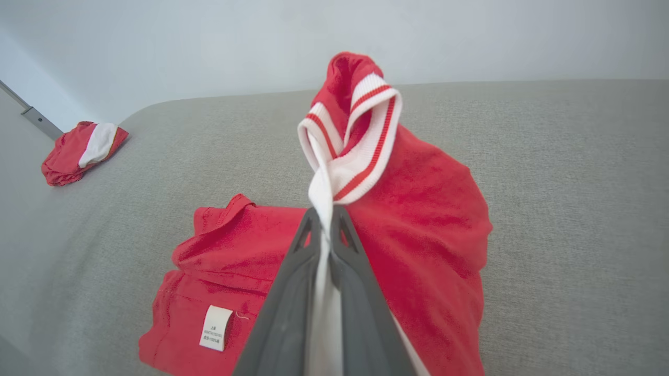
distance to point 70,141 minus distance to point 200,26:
-11.2cm
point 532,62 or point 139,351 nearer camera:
point 139,351
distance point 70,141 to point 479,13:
75.0cm
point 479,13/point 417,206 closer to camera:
point 417,206
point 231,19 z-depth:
53.5cm
